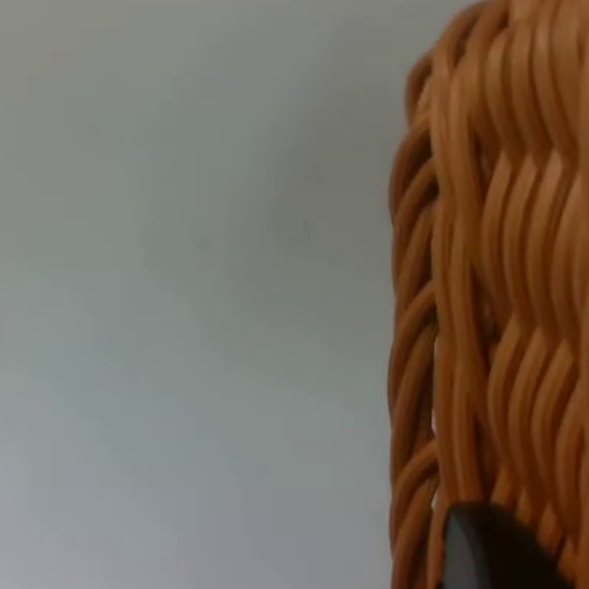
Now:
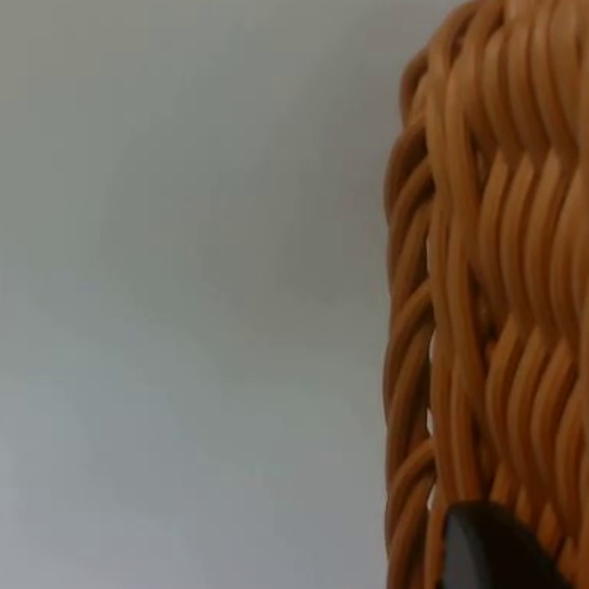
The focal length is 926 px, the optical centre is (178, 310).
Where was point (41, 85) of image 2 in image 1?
out of view
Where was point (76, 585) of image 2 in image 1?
[3, 530]
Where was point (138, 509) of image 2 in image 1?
[53, 455]
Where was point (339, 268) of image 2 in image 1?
[215, 217]
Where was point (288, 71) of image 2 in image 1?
[141, 43]
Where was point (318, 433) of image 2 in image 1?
[216, 369]
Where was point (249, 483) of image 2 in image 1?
[156, 421]
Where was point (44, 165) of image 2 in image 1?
out of view
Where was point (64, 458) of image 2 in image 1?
out of view
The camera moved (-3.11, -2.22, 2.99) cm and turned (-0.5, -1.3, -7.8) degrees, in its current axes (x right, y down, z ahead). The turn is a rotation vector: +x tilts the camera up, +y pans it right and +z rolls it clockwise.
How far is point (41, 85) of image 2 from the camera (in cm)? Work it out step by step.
In image 1: out of view, so can't triangulate
Depth ≈ 28.8 cm
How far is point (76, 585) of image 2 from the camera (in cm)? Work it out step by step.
In image 1: (3, 530)
Lens distortion: small
Without the rotation = (3, 530) rotated by (0.5, 1.3, 7.8) degrees = (-3, 496)
Parallax in y = 496 - 585 = -89 px
Pixels from centre = 496 - 310 = 186 px
Depth = (focal length × move down - pixels from centre × move ahead) / parallax = (926 × (-2.22) - 186 × 2.99) / (-89) = (-2055.72 - 556.14) / (-89) = -2611.86 / (-89) = 29.3 cm
